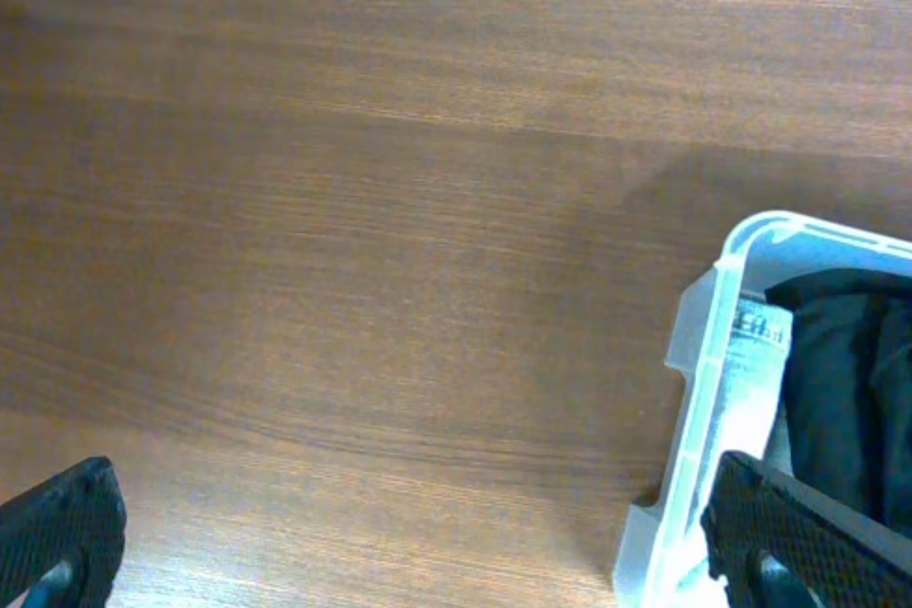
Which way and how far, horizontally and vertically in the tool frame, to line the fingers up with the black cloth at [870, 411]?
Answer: right: 23.9 centimeters, down: 13.5 centimeters
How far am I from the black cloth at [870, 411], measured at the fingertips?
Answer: 33.2 centimeters
